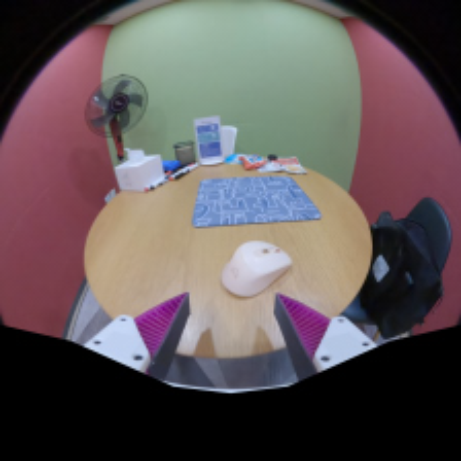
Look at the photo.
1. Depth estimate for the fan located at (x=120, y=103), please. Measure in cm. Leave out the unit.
69.9
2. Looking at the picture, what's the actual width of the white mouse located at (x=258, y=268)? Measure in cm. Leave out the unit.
9.6
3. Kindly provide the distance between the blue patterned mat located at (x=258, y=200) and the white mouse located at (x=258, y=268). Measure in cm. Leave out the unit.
25.0
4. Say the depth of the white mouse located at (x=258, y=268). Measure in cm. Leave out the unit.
23.7
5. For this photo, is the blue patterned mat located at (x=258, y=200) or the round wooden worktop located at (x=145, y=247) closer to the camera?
round wooden worktop
